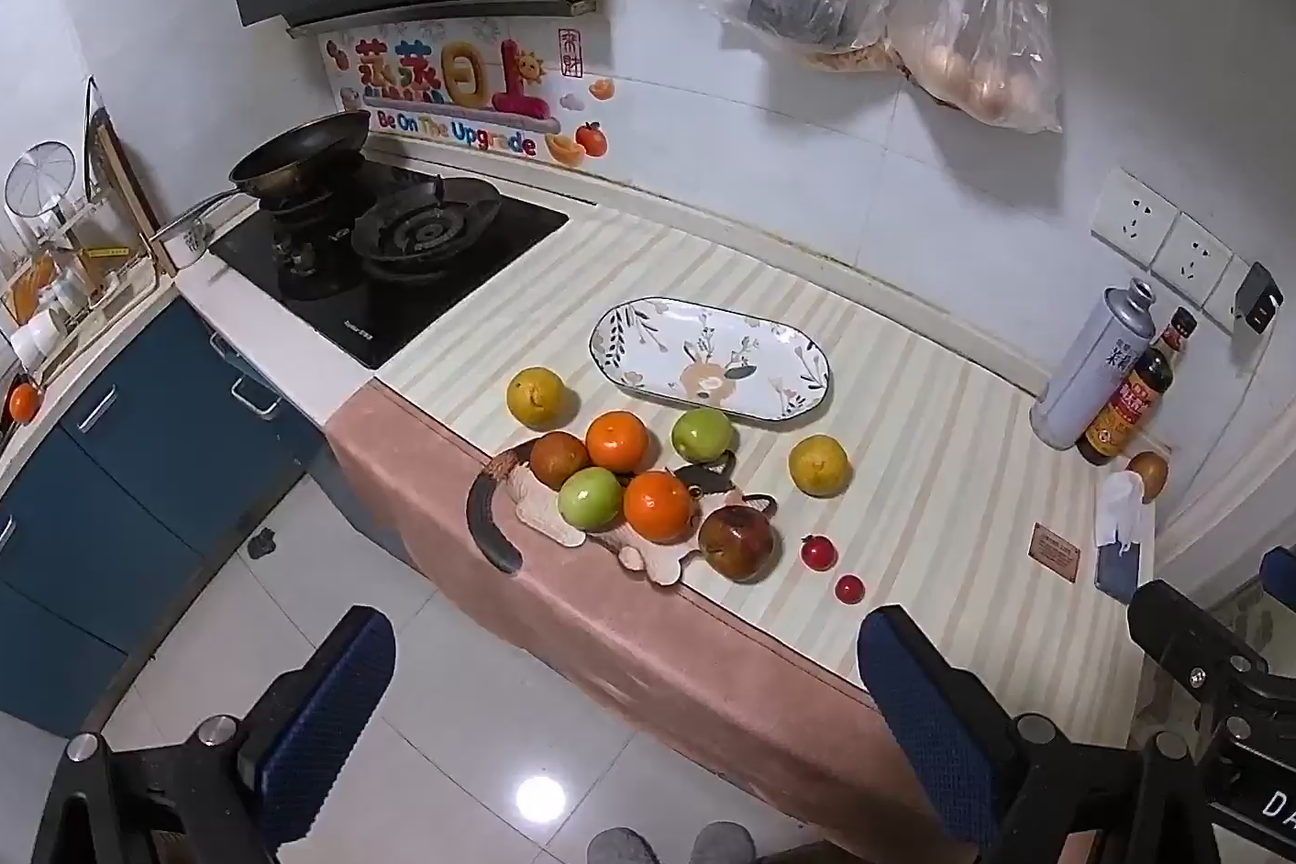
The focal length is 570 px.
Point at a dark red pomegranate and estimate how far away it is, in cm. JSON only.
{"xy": [736, 544], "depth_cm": 46.4}
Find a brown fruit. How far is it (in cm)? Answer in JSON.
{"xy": [558, 457], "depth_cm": 52.8}
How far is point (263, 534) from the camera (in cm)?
138.1
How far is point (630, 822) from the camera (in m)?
0.98
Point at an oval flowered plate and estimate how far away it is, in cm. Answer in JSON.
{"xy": [792, 391], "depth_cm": 61.8}
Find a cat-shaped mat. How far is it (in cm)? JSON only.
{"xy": [548, 515], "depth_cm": 54.5}
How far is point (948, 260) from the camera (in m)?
0.60
